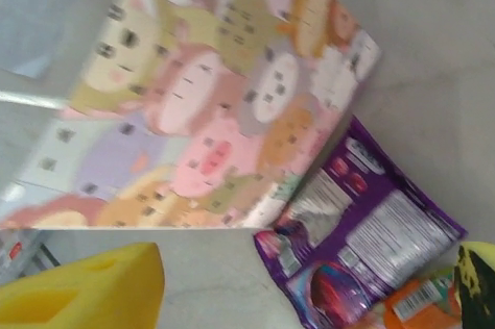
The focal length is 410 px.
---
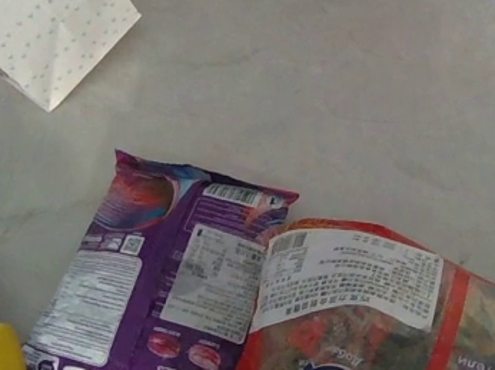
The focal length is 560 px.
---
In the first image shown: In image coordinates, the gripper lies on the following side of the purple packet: left.
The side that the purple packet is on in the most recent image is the left.
